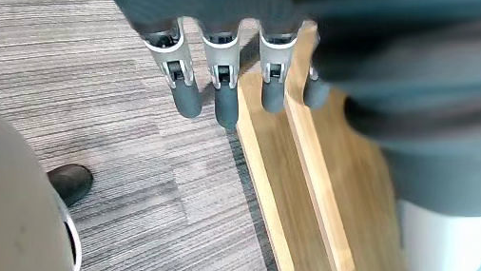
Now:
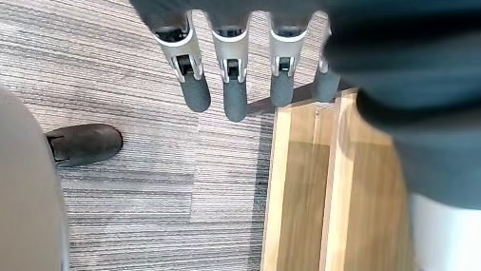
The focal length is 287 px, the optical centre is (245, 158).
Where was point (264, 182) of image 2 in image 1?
[243, 161]
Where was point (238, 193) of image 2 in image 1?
[223, 181]
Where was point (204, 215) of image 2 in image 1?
[200, 213]
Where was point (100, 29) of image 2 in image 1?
[23, 76]
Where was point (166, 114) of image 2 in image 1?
[124, 133]
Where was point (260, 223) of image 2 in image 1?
[255, 200]
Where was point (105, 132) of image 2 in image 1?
[71, 172]
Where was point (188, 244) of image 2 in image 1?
[196, 245]
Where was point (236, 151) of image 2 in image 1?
[205, 143]
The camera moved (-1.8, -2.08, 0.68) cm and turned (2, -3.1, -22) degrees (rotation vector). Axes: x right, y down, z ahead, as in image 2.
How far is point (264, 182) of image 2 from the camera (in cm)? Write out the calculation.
Same point in image 1: (243, 161)
Lens distortion: small
Corrected for the turn = (243, 161) rotated by (-2, 3.1, 22) degrees = (255, 173)
Disparity in x = 255 - 264 = -9 px, too small to triangulate
Estimated depth ~ 62.9 cm
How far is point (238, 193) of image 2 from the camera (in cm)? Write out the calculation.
Same point in image 1: (223, 181)
Lens distortion: small
Corrected for the turn = (223, 181) rotated by (-2, 3.1, 22) degrees = (229, 184)
Disparity in x = 229 - 238 = -9 px, too small to triangulate
Estimated depth ~ 60.4 cm
